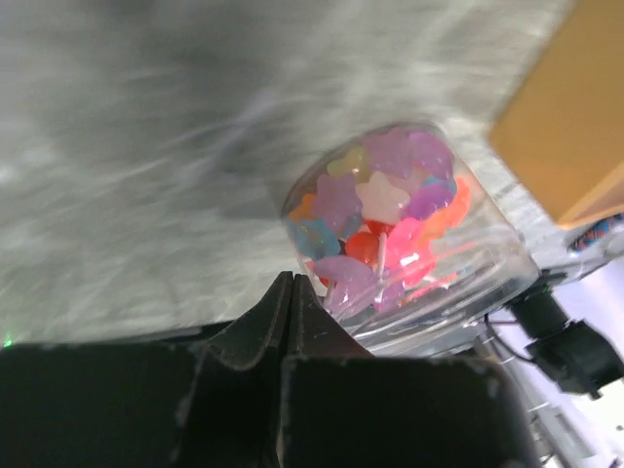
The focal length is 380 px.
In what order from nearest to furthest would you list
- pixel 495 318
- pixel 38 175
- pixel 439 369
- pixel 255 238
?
pixel 439 369 → pixel 38 175 → pixel 255 238 → pixel 495 318

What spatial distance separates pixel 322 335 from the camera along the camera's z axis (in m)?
0.085

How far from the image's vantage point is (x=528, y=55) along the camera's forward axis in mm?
136

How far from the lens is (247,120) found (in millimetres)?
112

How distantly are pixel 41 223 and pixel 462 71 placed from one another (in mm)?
145

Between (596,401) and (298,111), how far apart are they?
57.4 cm

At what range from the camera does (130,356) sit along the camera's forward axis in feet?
0.109

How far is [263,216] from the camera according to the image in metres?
0.157

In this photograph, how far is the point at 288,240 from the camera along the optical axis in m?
0.182

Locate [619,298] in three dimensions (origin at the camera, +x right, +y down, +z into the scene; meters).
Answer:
(0.587, 0.119, 0.717)

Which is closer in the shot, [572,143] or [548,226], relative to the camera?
[572,143]

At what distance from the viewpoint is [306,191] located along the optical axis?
0.142m

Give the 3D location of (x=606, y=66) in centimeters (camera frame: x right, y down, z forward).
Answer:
(9.3, -5.3, 11.9)

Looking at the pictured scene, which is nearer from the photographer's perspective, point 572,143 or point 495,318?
point 572,143

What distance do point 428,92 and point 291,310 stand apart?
8.9 cm

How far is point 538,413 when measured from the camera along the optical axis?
2.553 feet

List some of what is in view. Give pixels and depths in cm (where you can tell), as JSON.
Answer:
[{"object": "candies", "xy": [385, 219], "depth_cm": 12.8}, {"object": "jar", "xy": [487, 283]}]

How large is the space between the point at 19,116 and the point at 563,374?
0.602 metres
